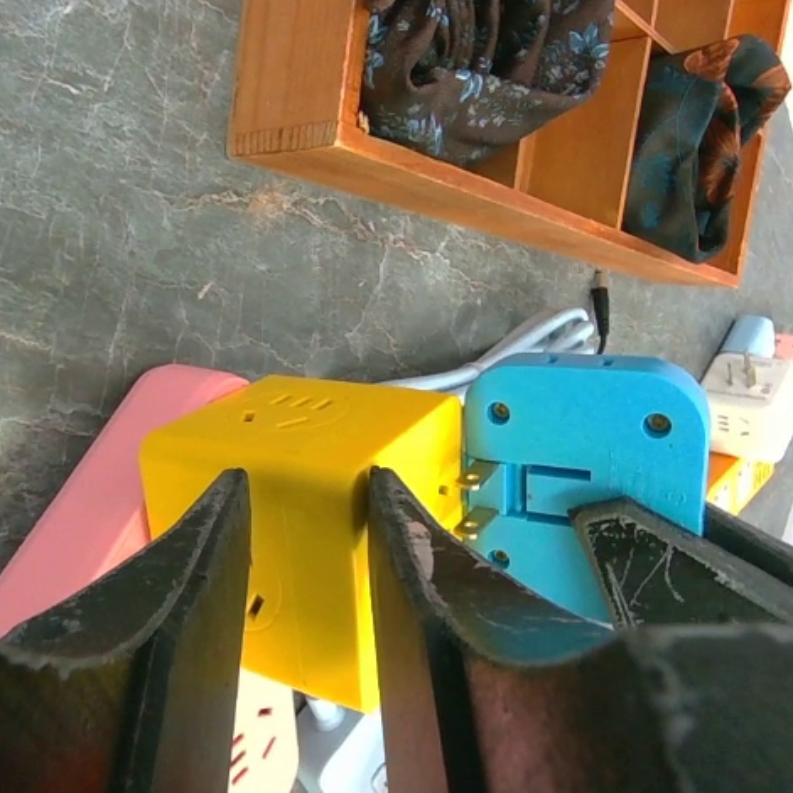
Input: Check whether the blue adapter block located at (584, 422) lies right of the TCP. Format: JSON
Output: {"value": true}
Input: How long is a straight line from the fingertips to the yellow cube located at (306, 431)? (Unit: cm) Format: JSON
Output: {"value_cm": 1.9}
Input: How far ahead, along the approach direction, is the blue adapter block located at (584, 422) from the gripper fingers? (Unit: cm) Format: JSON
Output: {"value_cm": 2.1}
